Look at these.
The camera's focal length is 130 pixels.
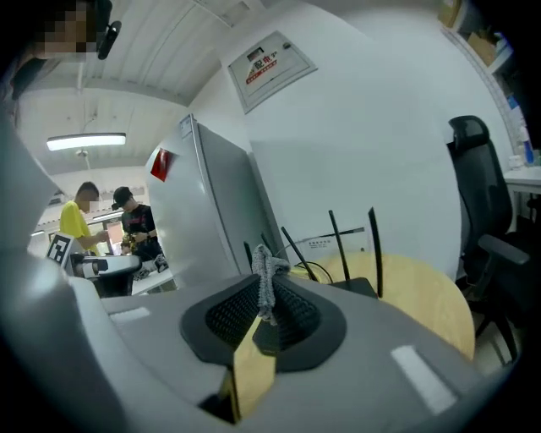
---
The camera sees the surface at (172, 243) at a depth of 20.8 inches.
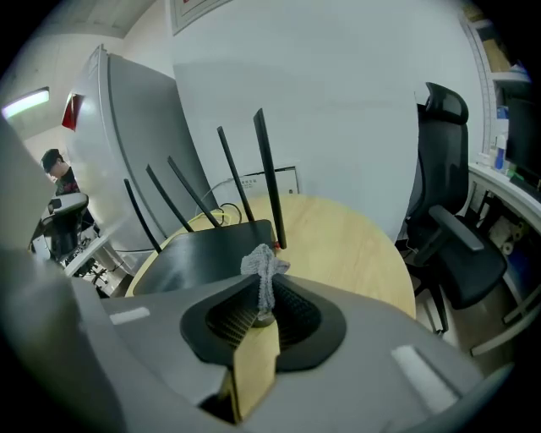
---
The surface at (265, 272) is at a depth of 4.0 inches.
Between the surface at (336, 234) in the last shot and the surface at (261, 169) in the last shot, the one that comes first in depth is the surface at (336, 234) in the last shot.
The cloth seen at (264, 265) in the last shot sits 4.2 inches from the camera.
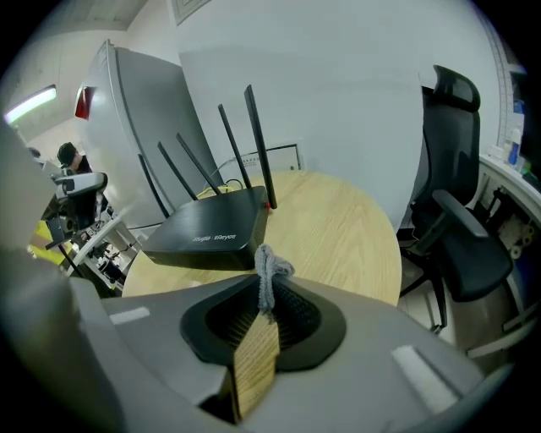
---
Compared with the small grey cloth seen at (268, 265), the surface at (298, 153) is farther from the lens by 13.3 inches.
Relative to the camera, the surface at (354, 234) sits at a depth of 6.1 inches.
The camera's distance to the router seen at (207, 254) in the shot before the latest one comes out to 7.5 inches.
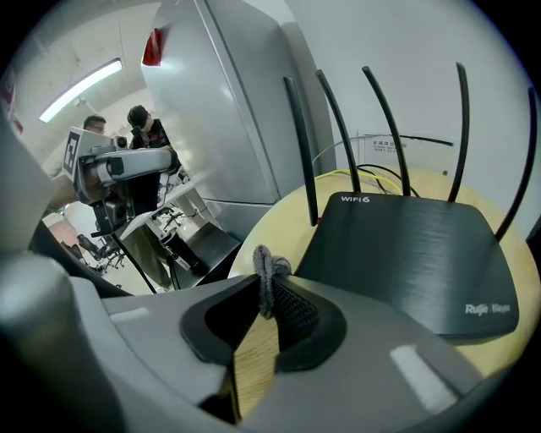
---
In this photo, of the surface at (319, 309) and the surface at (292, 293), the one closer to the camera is the surface at (319, 309).
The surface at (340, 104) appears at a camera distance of 12.1 inches.
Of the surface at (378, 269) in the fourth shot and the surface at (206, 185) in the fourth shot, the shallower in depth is the surface at (378, 269) in the fourth shot.
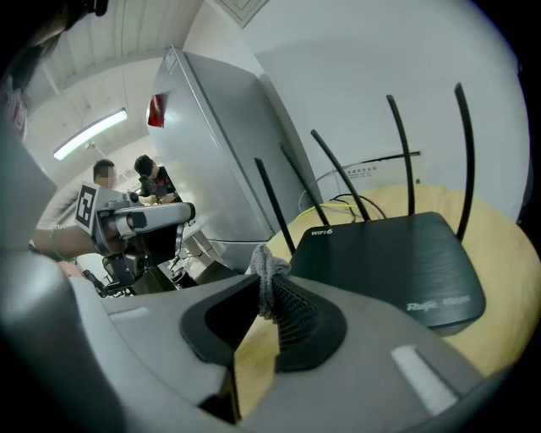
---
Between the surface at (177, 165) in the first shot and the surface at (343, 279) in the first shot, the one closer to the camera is the surface at (343, 279) in the first shot.
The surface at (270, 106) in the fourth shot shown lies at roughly 12.0 inches from the camera.
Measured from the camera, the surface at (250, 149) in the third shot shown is 19.1 inches away.
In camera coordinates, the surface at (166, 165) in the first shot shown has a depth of 18.7 inches.
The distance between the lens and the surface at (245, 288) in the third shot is 3.2 inches.
